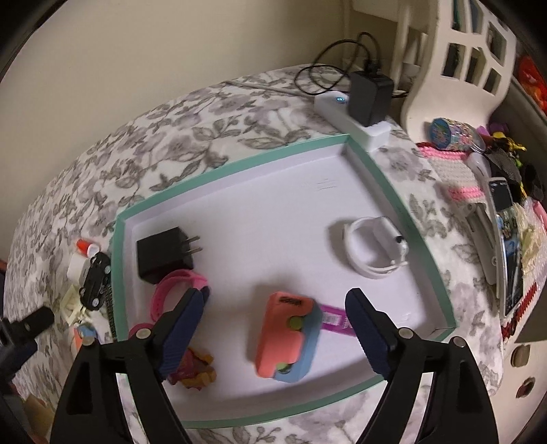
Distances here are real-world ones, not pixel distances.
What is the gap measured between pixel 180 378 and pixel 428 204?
305 mm

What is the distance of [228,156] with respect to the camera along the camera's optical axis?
0.25 m

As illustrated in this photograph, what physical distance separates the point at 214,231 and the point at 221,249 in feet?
0.07

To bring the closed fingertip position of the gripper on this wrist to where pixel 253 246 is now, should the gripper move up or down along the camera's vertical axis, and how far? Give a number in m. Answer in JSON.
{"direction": "up", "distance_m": 0.026}

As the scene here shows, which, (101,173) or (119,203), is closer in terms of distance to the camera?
(119,203)

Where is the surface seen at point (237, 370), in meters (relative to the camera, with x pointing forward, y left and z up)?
(0.150, 0.030, -0.115)

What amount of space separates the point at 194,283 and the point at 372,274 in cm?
14.9

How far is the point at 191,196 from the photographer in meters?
0.22

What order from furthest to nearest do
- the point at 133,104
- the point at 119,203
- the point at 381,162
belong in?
the point at 133,104 → the point at 119,203 → the point at 381,162

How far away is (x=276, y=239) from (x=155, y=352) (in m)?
0.15

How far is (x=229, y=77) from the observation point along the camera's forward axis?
1.221ft

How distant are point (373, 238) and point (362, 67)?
0.44 metres

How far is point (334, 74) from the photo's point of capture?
33.9cm

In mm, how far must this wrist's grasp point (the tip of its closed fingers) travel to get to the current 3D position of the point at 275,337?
36

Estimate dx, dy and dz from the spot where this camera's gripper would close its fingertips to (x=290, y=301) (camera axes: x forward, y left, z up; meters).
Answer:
(0.009, -0.011, -0.009)

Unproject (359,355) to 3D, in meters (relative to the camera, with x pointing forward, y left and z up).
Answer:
(0.144, -0.073, -0.100)

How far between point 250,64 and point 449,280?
0.54 metres

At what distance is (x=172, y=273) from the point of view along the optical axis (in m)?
0.17

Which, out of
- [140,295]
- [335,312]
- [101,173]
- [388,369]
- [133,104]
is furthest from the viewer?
[133,104]

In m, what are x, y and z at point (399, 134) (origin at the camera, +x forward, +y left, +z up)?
(0.245, -0.188, 0.149)

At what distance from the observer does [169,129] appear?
30.4cm

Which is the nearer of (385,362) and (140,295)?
(385,362)

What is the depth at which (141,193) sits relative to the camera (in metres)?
0.25

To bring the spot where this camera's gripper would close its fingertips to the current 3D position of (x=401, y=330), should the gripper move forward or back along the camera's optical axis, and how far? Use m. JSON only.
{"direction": "back", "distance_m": 0.061}

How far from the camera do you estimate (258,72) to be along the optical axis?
0.38 metres

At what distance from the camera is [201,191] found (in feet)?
0.72

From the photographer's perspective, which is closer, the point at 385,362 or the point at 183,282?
the point at 385,362
